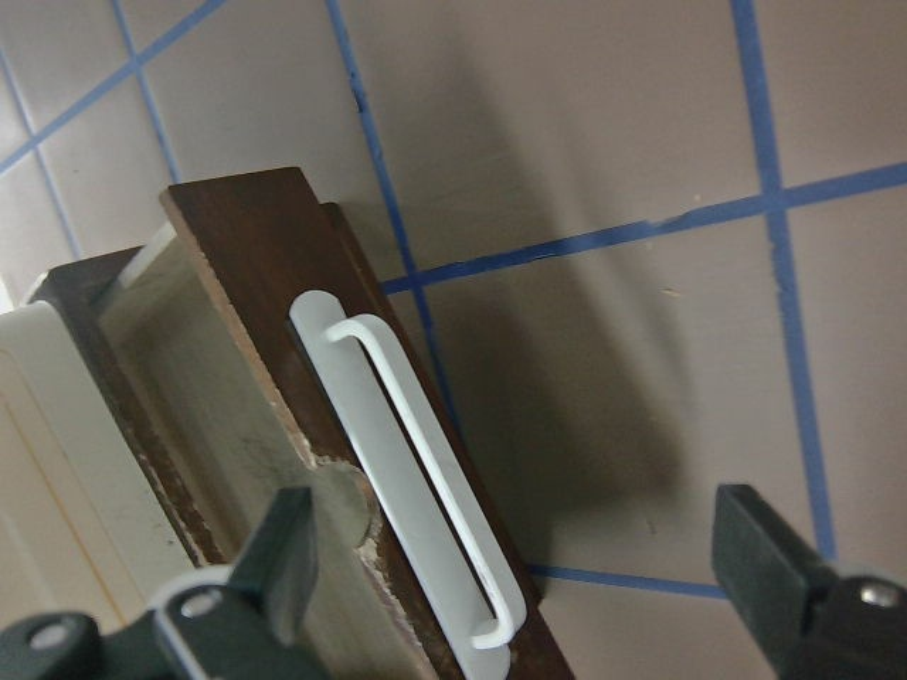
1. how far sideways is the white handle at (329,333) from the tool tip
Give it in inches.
3.0 inches left
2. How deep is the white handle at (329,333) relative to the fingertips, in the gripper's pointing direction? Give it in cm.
14.5 centimeters
